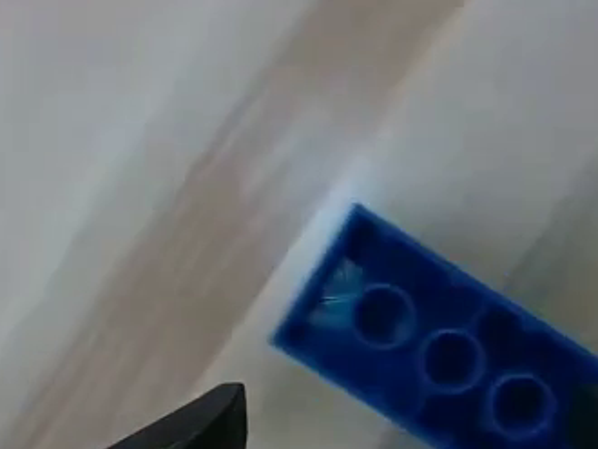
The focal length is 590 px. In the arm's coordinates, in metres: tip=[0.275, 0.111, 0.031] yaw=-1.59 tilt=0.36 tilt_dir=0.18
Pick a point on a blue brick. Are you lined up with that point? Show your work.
Blue brick: at (448, 363)
Spot straight below the gripper: (407, 406)
Gap right in the image ~ 0.009 m
Gap up in the image ~ 0.009 m
Image right, in the arm's axes = (cos(yaw), sin(yaw)) = (cos(-1.59), sin(-1.59)) = (-0.019, -1.000)
Image up, in the arm's axes = (-sin(yaw), cos(yaw)) = (1.000, -0.019)
Move = gap right * image right + gap up * image up = 0.009 * (-0.019, -1.000) + 0.009 * (1.000, -0.019) = (0.009, -0.009) m
New position = tip + move = (0.275, 0.111) + (0.009, -0.009) = (0.284, 0.102) m
Length of the move = sqrt(0.009**2 + (-0.009)**2) = 0.013 m
Lined up (within 0.02 m)? 0.013 < 0.02, so yes
